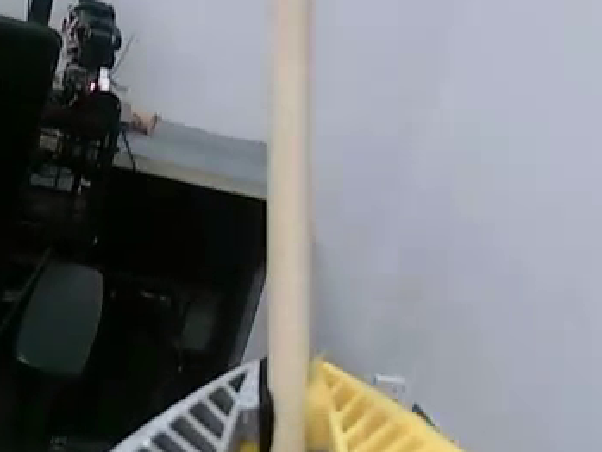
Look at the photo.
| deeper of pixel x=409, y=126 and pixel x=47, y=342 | Pixel x=409, y=126 |
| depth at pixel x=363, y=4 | 5.3 ft |
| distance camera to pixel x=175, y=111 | 5.7 ft |
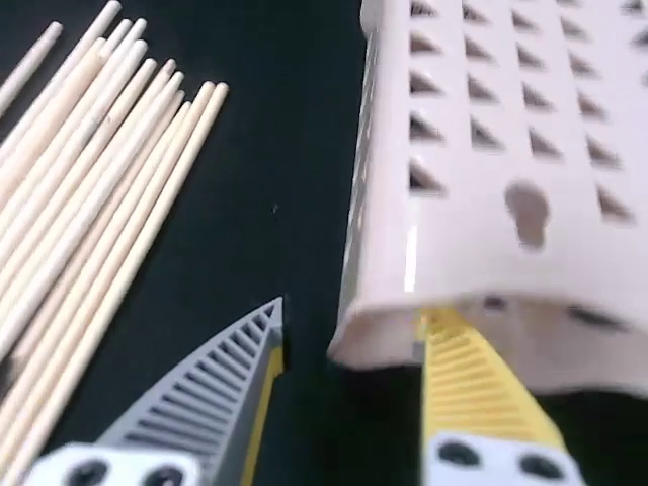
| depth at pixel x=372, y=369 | 0.5 ft |
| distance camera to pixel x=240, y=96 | 0.7 ft |
